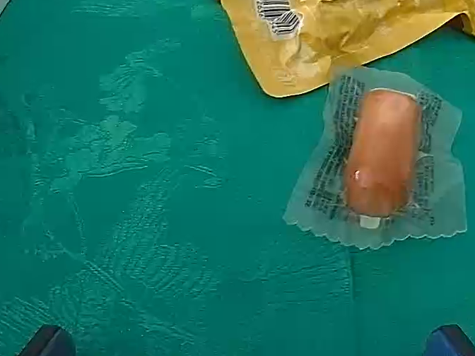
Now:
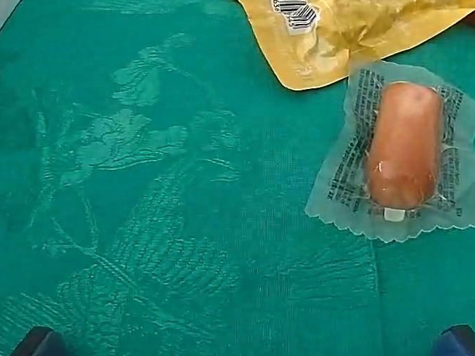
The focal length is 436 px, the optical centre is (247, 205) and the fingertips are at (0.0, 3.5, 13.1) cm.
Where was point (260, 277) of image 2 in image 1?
[240, 281]
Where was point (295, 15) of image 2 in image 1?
[278, 21]
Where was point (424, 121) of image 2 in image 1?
[401, 129]
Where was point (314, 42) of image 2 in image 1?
[296, 48]
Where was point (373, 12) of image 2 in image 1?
[356, 18]
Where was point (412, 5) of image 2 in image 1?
[396, 9]
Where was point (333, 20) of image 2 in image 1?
[315, 27]
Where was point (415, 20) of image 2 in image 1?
[398, 25]
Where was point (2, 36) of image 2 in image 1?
out of view
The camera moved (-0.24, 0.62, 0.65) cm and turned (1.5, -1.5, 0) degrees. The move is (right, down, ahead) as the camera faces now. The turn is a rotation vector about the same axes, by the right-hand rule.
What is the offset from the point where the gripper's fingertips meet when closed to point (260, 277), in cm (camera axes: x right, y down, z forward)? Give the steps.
Match in image 1: (240, 281)
Lens distortion: small
Corrected for the turn = (240, 281) rotated by (-1.5, 1.5, 0) degrees = (251, 293)
Parallax in y = 293 - 277 = 16 px
Pixels from centre = 293 - 205 = 88 px
Depth = (focal length * move down - pixels from centre * move ahead) / parallax = (436 * 0.62 - 88 * 0.65) / 16 = (270.32 - 57.2) / 16 = 213.12 / 16 = 13.3 cm
Right of the camera = (x - centre x) * depth / focal length = (260 - 247) * 13.3 / 436 = 0.4 cm
Down from the camera = (y - centre y) * depth / focal length = (277 - 205) * 13.3 / 436 = 2.2 cm
From the fingertips = (right, down, depth) - fingertips = (0.4, 2.2, 13.3) - (0.0, 3.5, 13.1) = (0.4, -1.3, 0.2) cm
Between the fingers? maybe
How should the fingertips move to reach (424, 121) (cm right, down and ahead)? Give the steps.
Match in image 1: (401, 129)
Lens distortion: too large to triangulate
Estimated depth ~ 13.9 cm
Right of the camera ~ 6.1 cm
Down from the camera ~ -2.9 cm
From the fingertips = (right, down, depth) - fingertips = (6.1, -2.9, 13.9) - (0.0, 3.5, 13.1) = (6.1, -6.4, 0.8) cm
Between the fingers? no
